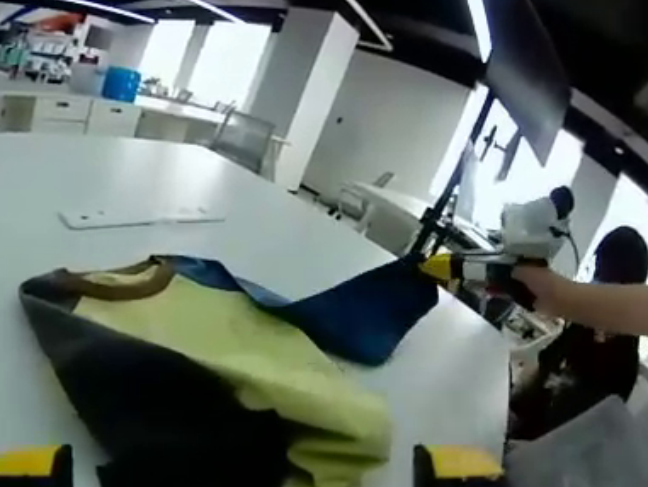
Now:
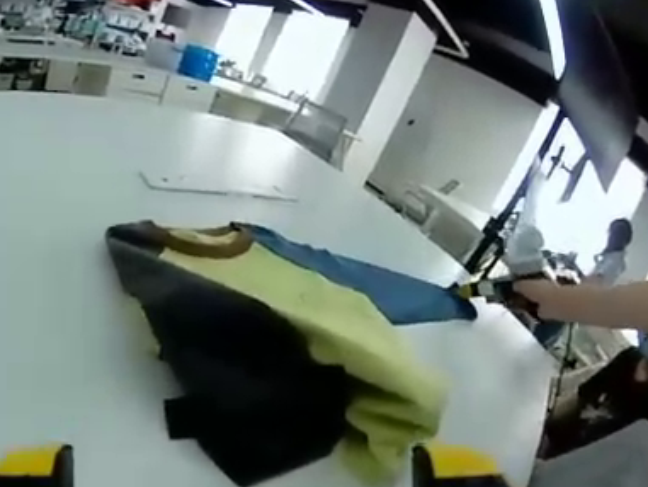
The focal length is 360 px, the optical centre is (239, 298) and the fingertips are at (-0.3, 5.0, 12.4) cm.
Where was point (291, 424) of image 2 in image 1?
[231, 472]
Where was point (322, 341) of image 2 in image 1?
[248, 387]
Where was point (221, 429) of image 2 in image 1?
out of view
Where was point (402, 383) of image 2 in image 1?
[337, 419]
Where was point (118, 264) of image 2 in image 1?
[33, 322]
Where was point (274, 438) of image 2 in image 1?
out of view
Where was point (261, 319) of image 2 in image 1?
[183, 369]
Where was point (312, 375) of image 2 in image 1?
[245, 420]
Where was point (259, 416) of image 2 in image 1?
[195, 470]
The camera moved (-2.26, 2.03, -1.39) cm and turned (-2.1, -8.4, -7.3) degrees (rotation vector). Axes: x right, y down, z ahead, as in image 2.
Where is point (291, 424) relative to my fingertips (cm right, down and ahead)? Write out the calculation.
In image 1: (231, 472)
Lens distortion: too large to triangulate
Depth by eye ≈ 23.5 cm
Right of the camera ≈ 3.6 cm
Down from the camera ≈ 8.7 cm
From the fingertips = (right, down, depth) − fingertips = (3.6, 8.7, 23.5) − (-0.3, 5.0, 12.4) = (3.9, 3.7, 11.1) cm
Between the fingers? no
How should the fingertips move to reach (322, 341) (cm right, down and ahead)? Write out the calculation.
In image 1: (248, 387)
Lens distortion: small
Without the rotation = (248, 387) rotated by (2.1, 8.4, 7.3) degrees = (290, 378)
Disparity in y = 378 − 341 = 37 px
Pixels from centre = 378 − 298 = 80 px
Depth = (focal length × move down − pixels from centre × move ahead) / disparity = (360 × 2.03 − 80 × (-1.39)) / 37 = (730.8 − (-111.2)) / 37 = 842 / 37 = 22.8 cm
Right of the camera = (x − centre x) × depth / focal length = (322 − 239) × 22.8 / 360 = 5.3 cm
Down from the camera = (y − centre y) × depth / focal length = (341 − 298) × 22.8 / 360 = 2.7 cm
From the fingertips = (right, down, depth) − fingertips = (5.3, 2.7, 22.8) − (-0.3, 5.0, 12.4) = (5.6, -2.3, 10.4) cm
Between the fingers? no
